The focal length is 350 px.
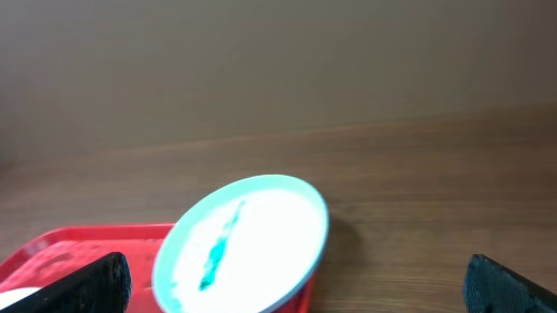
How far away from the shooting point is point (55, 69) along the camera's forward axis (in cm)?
71.7

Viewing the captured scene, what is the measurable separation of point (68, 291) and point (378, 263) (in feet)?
0.971

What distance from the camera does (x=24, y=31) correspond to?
2.265 ft

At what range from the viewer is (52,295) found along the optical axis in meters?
0.071

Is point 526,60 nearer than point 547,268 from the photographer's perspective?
No

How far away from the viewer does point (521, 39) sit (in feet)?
1.562

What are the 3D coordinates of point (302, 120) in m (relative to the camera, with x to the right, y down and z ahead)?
(0.044, -0.066, 0.634)

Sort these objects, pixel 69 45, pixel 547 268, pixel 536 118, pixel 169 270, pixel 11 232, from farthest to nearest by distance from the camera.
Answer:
pixel 69 45
pixel 11 232
pixel 536 118
pixel 169 270
pixel 547 268

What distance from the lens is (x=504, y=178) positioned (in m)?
0.385

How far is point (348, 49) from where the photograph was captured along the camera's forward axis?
54.8 cm

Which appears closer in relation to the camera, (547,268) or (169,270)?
(547,268)

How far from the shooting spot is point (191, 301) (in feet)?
1.089

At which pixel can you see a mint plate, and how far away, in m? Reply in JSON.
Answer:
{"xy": [243, 249], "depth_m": 0.366}

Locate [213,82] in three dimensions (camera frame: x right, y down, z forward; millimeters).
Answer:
(-119, -137, 641)

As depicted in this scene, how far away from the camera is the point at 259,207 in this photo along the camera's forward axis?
0.406 m

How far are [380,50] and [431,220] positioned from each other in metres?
0.295

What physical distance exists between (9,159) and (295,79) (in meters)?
0.767

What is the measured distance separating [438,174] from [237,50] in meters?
0.380
